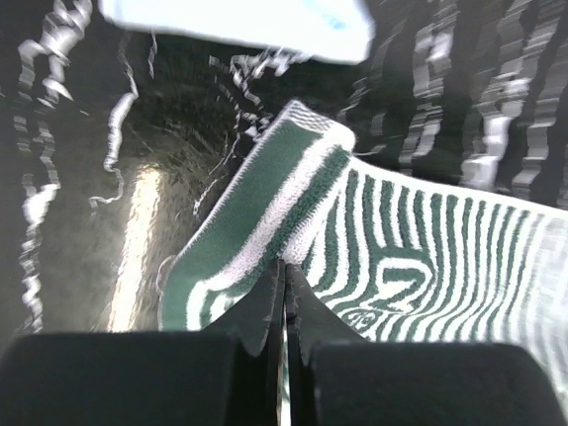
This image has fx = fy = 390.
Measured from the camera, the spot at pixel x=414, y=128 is 265mm away.
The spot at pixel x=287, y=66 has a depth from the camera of 245mm.
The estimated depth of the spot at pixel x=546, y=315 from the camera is 312mm.
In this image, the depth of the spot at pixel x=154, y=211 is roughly 248mm.
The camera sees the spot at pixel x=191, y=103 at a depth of 240mm.
